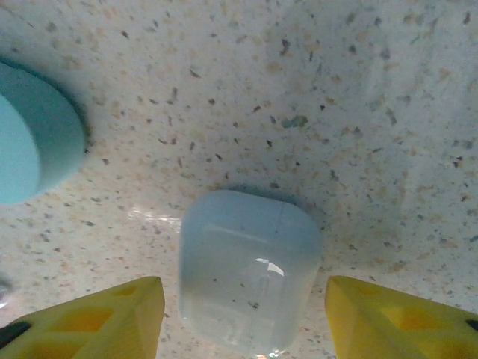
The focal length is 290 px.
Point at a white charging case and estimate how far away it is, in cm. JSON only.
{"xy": [247, 269], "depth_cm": 8.9}
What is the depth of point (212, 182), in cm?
10.0
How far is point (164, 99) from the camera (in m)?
0.092
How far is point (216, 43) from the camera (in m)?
0.082
